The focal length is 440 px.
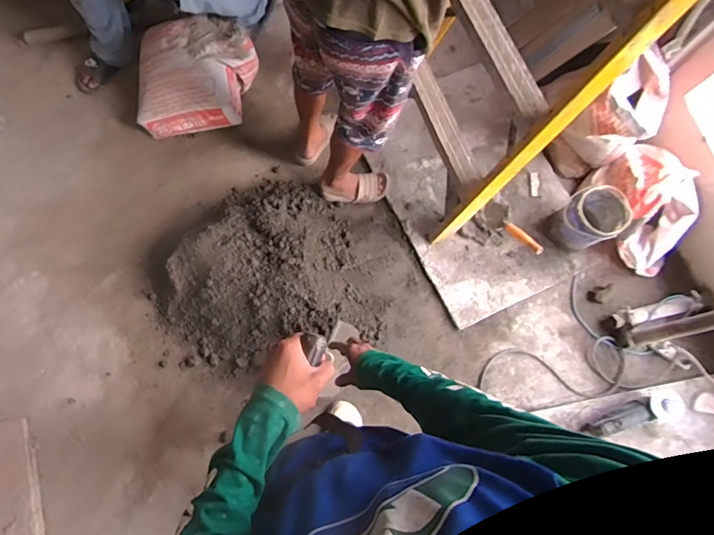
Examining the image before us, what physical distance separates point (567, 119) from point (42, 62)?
1831 mm

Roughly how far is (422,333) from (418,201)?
48.5 centimetres

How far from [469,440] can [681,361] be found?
4.486 ft

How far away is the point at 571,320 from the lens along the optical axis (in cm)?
158.2

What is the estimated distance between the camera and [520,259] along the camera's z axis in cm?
159.7

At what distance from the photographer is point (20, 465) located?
1162 mm

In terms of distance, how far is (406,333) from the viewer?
1.493 meters

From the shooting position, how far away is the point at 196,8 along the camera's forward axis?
1.409 m

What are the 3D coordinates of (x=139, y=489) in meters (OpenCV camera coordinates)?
(-0.638, 0.652, 1.236)

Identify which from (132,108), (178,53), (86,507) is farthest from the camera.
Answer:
(132,108)

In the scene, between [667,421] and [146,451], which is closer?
[146,451]

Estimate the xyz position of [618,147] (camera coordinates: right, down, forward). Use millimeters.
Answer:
(899, -417, 1604)

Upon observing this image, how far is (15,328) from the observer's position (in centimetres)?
134.4

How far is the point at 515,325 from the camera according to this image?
5.102ft

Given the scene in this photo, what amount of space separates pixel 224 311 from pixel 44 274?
646mm

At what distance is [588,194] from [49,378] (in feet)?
6.141

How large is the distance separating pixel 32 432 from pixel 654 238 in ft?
6.833

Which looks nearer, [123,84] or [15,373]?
[15,373]

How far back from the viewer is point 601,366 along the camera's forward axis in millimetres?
1545

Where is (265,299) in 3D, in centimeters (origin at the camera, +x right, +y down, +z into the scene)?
(-28.9, 10.1, 135.8)

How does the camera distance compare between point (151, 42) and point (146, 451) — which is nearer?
point (146, 451)

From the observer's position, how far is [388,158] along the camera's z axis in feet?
5.538

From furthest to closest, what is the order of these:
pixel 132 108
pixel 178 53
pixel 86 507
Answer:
1. pixel 132 108
2. pixel 178 53
3. pixel 86 507
